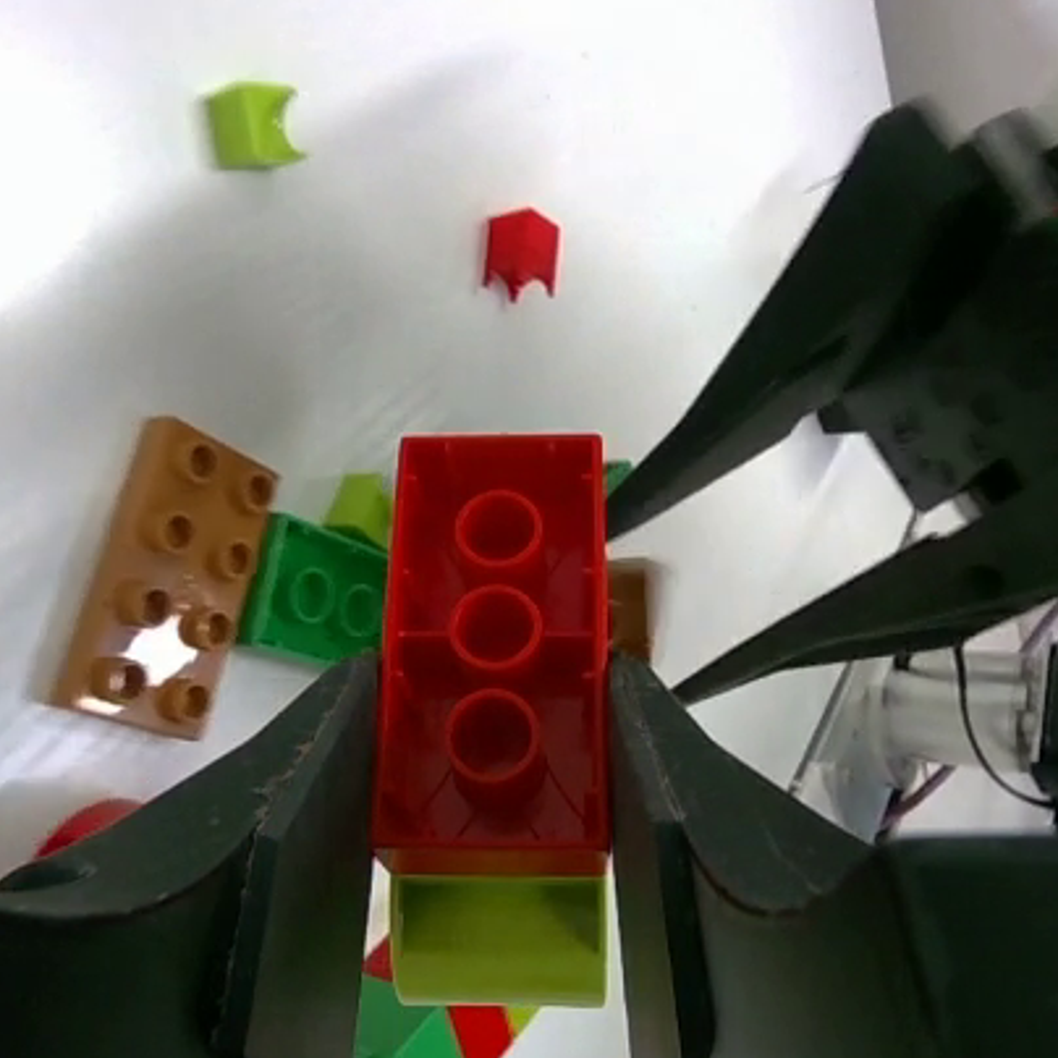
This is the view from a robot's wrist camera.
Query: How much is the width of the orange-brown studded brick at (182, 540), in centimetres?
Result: About 3.3 cm, judging by the image.
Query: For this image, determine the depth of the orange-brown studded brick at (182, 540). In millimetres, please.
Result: That's 218 mm.
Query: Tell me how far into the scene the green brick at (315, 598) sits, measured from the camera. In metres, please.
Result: Close to 0.247 m.
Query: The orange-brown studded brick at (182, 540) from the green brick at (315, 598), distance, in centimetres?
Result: roughly 3.9 cm
